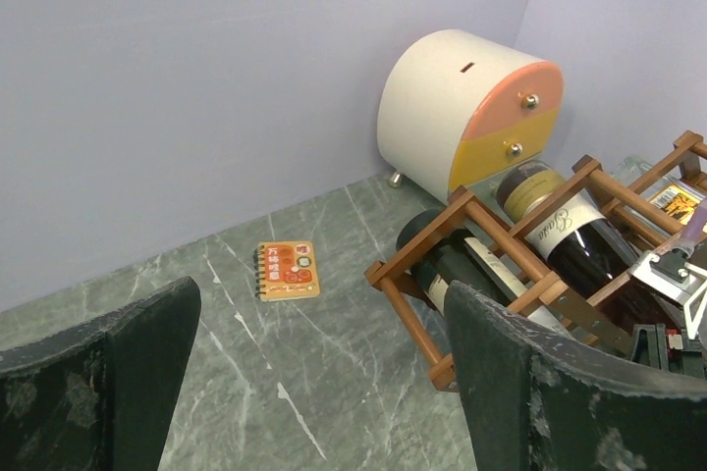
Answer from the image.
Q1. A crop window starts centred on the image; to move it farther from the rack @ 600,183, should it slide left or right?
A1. left

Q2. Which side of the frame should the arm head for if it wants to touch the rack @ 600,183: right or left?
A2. right

